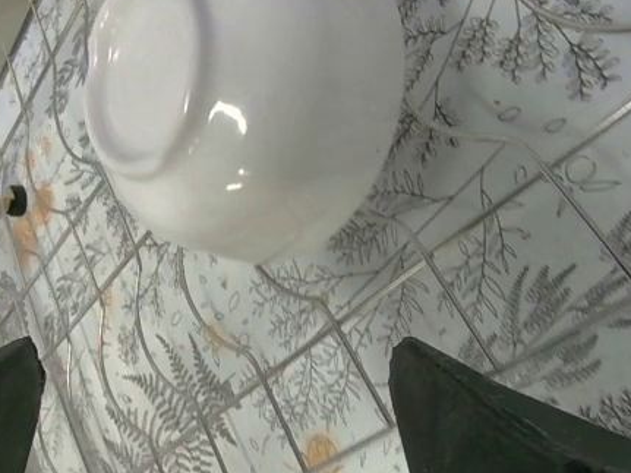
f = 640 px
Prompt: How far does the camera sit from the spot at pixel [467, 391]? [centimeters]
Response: Roughly 10.9 centimeters from the viewpoint.

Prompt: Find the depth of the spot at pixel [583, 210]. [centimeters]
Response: I'd say 20.4 centimeters.

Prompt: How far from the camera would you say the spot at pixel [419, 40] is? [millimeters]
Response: Its depth is about 240 millimeters.

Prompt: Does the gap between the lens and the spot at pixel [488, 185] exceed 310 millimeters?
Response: No.

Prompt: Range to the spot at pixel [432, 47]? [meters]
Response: Its depth is about 0.237 meters.

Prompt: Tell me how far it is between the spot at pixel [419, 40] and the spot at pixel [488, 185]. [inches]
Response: It's about 2.4 inches.

